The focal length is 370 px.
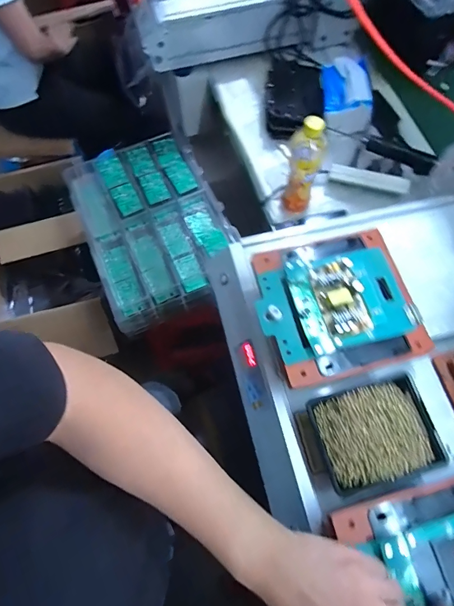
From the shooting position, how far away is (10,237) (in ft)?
4.026

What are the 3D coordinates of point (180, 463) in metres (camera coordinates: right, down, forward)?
(-0.044, 0.151, 0.349)

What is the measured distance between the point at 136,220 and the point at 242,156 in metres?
0.335

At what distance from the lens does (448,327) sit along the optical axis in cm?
53.3

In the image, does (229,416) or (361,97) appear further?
(229,416)

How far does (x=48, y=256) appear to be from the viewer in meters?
1.374

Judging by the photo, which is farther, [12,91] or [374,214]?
[12,91]

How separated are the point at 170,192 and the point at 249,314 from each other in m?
0.597

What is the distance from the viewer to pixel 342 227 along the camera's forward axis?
632 millimetres

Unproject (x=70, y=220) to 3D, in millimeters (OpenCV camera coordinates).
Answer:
(-528, -278, 1246)

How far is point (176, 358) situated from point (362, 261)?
37.71 inches

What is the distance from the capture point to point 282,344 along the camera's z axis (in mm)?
486

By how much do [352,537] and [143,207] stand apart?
0.885m

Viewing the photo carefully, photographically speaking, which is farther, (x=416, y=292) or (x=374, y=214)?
(x=374, y=214)

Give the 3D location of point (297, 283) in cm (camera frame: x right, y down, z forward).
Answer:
(9.8, -2.7, 51.1)

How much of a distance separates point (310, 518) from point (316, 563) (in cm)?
12.6

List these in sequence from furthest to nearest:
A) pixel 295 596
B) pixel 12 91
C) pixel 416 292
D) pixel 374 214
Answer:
pixel 12 91
pixel 374 214
pixel 416 292
pixel 295 596

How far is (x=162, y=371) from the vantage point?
4.491ft

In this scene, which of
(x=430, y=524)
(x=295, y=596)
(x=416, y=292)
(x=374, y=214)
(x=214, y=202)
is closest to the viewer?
(x=295, y=596)

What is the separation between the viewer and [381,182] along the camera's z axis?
79.1 cm

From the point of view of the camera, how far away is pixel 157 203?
3.336 ft

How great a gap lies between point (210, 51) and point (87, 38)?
0.670m

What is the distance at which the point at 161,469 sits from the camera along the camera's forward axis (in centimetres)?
34.5
